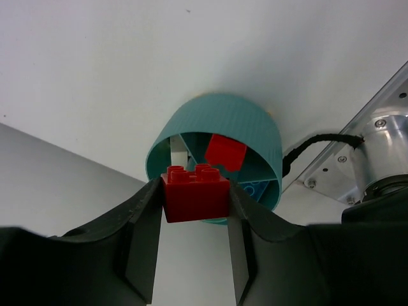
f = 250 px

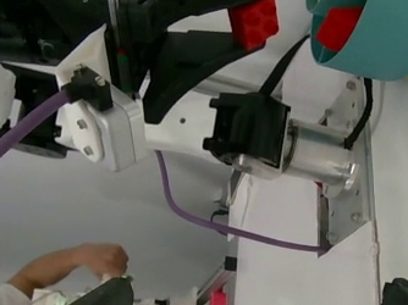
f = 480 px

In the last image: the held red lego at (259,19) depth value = 0.353 m
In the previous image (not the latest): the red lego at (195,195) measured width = 0.031 m
